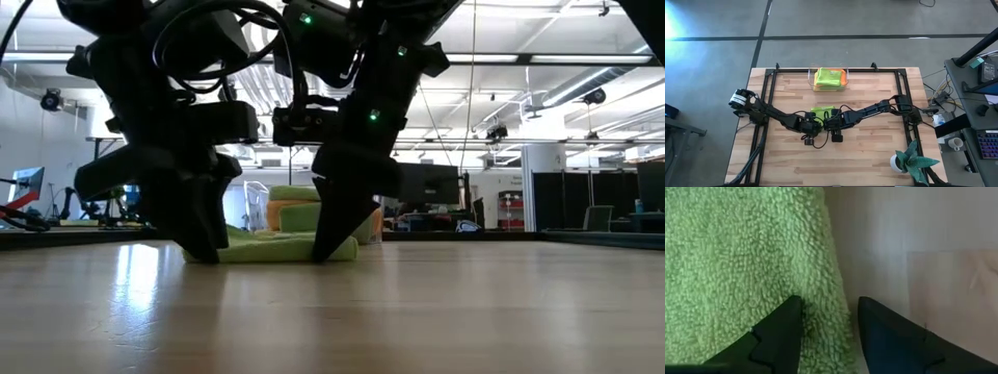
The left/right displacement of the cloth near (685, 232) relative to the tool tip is 2.3 in to the left.
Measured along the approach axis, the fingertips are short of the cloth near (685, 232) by 0.3 in.
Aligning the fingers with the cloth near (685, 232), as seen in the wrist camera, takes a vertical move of 1.1 in up.
